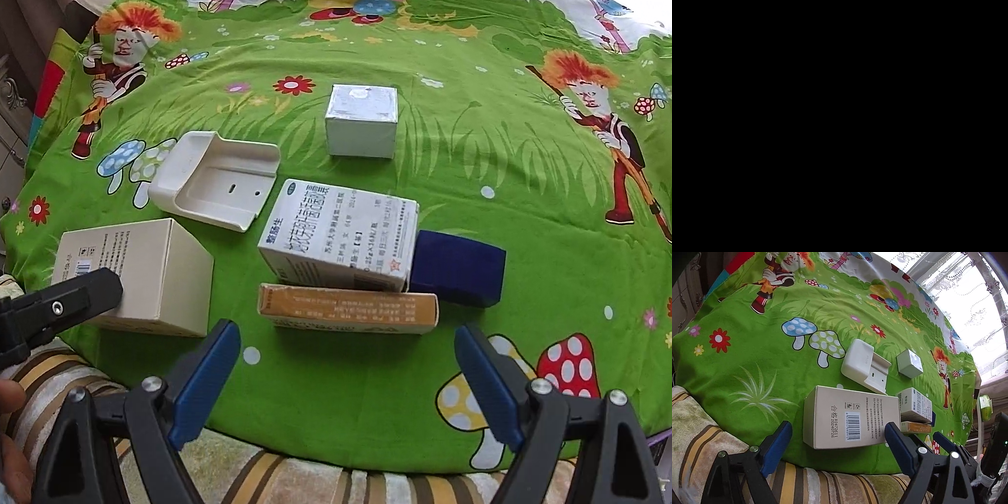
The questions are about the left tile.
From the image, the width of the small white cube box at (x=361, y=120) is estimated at 4.4 cm.
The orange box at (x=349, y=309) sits 12.6 cm from the camera.
